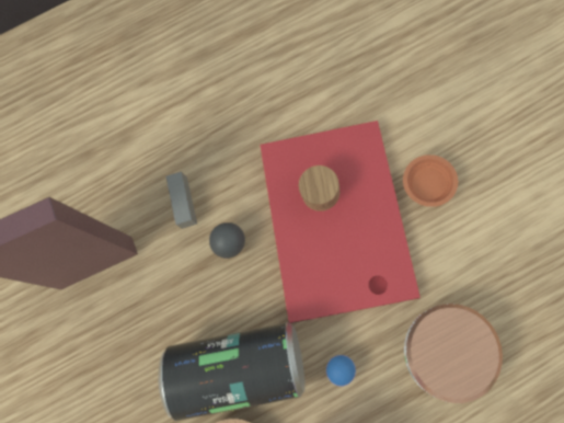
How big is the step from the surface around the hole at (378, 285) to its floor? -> 10 millimetres.
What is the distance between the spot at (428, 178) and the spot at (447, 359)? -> 181 millimetres.
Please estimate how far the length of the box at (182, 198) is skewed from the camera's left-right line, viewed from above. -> 75 deg.
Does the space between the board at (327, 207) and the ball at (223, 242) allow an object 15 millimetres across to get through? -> Yes.
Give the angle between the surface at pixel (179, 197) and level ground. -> 0 deg.
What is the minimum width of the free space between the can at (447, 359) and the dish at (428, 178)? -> 96 millimetres.
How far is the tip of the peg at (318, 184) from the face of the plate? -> 30 millimetres.
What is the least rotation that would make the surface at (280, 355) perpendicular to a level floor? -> 82 deg.
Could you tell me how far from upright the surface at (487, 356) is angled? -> 90 deg.
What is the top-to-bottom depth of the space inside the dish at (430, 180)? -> 11 millimetres.
